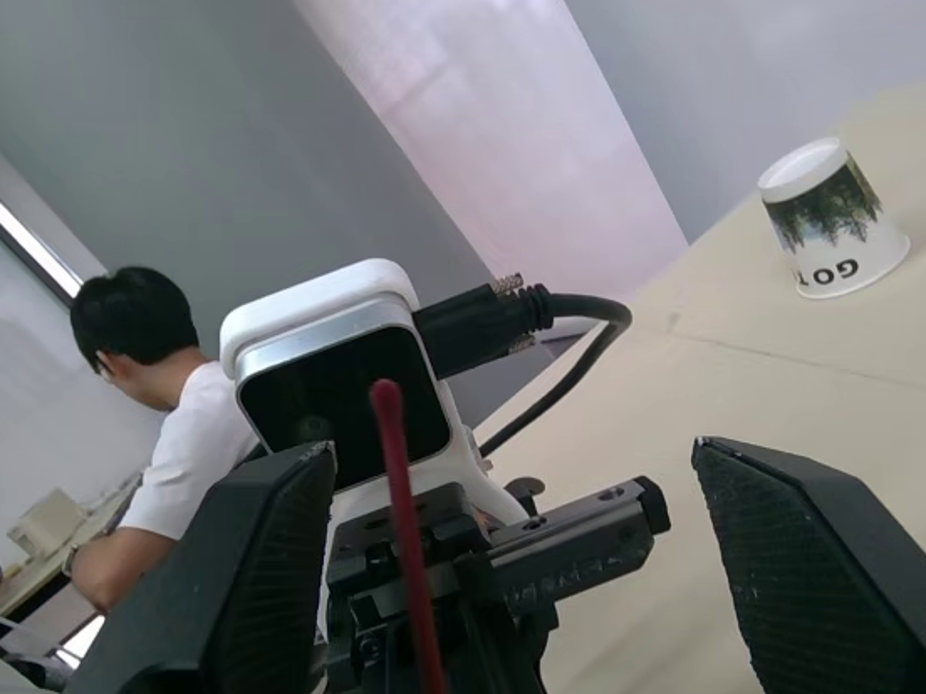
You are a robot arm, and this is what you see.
**Could you estimate how far the white cup is from the camera? A rough figure will do. Answer in a sentence.**
The distance from the camera to the white cup is 45 centimetres.

**Can you estimate how long the white cup is? A rough figure will do. Answer in a sentence.**
End to end, the white cup spans about 11 centimetres.

